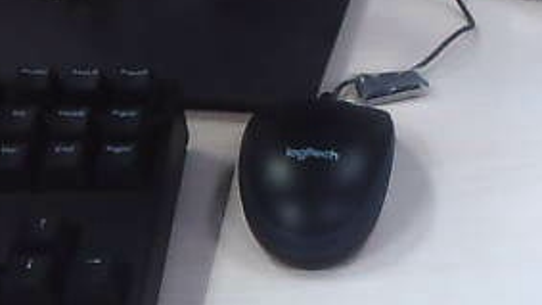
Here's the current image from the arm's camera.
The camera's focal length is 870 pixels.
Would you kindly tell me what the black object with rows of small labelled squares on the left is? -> A computer keyboard
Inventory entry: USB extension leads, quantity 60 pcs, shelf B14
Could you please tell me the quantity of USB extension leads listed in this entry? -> 60 pcs
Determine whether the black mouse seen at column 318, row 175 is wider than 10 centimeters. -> No
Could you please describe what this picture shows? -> A black Logitech mouse sits on a pale surface beside part of a black keyboard, with a thin cable and a small grey piece behind it.
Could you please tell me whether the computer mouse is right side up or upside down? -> The mouse is right side up.
